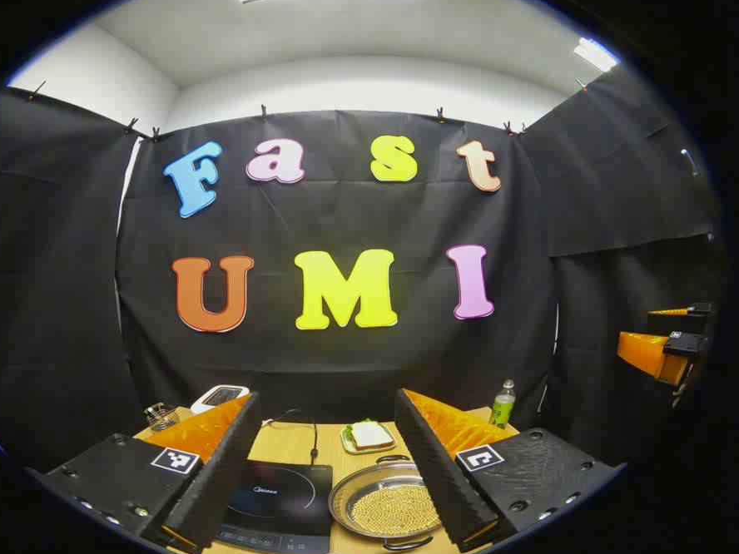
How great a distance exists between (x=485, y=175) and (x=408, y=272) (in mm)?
597

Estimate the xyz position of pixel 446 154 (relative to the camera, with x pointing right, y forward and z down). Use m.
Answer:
(0.341, 0.978, -0.579)

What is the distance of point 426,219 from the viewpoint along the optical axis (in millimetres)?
927

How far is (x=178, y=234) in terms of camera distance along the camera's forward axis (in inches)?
30.05

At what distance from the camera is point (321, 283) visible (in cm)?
83.4

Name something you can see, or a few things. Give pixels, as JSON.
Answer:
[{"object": "shallow metal pot", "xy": [389, 508]}, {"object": "black induction cooktop", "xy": [280, 503]}]

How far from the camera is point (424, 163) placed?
0.965 metres

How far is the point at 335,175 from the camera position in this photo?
90.0 cm

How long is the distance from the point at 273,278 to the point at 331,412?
548 millimetres

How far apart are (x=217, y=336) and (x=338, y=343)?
1.322 ft

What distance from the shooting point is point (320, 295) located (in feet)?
2.719

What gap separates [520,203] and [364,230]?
676 millimetres

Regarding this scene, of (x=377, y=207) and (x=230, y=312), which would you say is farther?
(x=377, y=207)

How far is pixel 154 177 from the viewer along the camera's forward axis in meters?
0.751

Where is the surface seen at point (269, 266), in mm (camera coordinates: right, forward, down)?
(-323, 816, -39)

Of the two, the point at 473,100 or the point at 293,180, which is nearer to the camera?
the point at 293,180

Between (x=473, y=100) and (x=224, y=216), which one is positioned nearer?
(x=224, y=216)

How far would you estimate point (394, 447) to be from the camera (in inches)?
22.24
